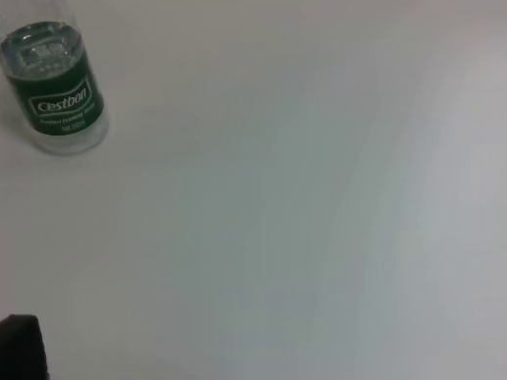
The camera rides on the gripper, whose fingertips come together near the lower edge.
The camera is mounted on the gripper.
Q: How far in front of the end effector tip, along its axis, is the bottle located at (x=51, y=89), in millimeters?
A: 266 millimeters
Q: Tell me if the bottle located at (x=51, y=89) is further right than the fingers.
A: nope
